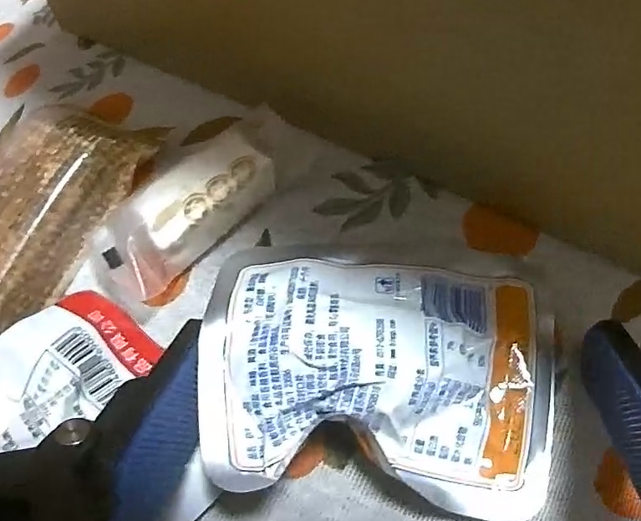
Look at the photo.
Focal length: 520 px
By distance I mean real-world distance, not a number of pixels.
How far is pixel (316, 160) to pixel (296, 28)? -> 4.4 centimeters
Of pixel (296, 28) and pixel (135, 411), is the latter farther from the camera? -> No
Tell me the distance from the viewpoint to pixel (580, 385). -> 10.8 centimeters
Tell me the distance between the camera and pixel (569, 408). -> 10.6 centimeters
